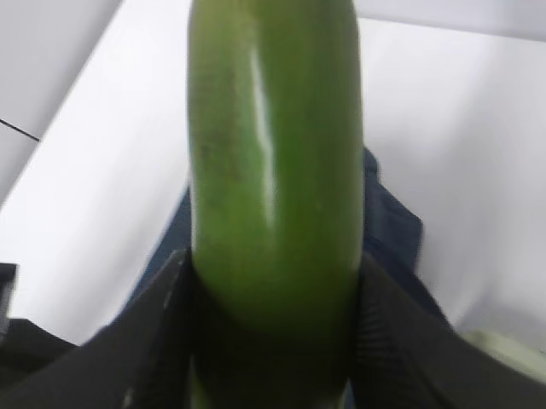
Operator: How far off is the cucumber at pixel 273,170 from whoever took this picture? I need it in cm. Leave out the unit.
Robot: 8.3
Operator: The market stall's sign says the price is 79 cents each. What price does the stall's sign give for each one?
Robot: The sign gives a price of 79 cents each.
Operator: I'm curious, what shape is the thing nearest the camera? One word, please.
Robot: Cylindrical
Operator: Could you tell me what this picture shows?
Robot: A close-up of a shiny green cucumber between dark gripper fingers, with dark blue fabric and a pale surface blurred behind it.
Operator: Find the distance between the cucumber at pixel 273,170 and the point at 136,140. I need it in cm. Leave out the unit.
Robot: 49.4
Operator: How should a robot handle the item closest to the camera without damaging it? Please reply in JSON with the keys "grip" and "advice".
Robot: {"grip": "gentle, across the sides", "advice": "Squeeze just enough to stop it slipping, since its smooth skin can bruise."}
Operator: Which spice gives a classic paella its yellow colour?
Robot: Saffron
